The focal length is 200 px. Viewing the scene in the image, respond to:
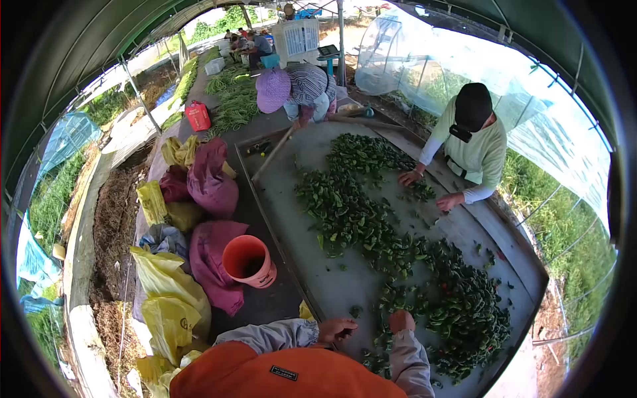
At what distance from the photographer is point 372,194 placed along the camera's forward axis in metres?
1.004

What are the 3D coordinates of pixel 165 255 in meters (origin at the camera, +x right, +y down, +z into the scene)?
(-0.778, 0.306, 0.838)

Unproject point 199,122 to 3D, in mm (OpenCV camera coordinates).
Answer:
(-1681, -1104, 2534)

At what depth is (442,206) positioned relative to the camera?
33.76 inches

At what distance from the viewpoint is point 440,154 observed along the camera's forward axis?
1.176 meters

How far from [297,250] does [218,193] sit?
1.048 meters

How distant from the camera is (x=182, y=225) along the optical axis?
57.22 inches

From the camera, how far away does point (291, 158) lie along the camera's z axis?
1216 millimetres

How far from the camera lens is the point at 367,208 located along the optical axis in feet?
3.091

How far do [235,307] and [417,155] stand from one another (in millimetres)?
1674

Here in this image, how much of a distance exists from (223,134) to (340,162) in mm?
2000

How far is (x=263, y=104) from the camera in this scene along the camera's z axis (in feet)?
4.283

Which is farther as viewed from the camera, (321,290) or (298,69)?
(298,69)

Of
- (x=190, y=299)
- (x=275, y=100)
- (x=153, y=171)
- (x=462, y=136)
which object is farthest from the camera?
(x=153, y=171)

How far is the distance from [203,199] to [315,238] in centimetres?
115.2

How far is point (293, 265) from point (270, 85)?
1096 mm

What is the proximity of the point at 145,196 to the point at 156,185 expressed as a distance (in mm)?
200

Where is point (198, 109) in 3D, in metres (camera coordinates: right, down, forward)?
(-1.655, -1.263, 2.401)

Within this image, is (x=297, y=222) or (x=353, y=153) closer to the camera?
(x=297, y=222)

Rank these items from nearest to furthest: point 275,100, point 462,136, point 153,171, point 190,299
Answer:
point 462,136, point 190,299, point 275,100, point 153,171

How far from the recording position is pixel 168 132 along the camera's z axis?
2866 millimetres

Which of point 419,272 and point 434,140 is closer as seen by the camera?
point 419,272

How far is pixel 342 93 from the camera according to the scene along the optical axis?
307.2cm
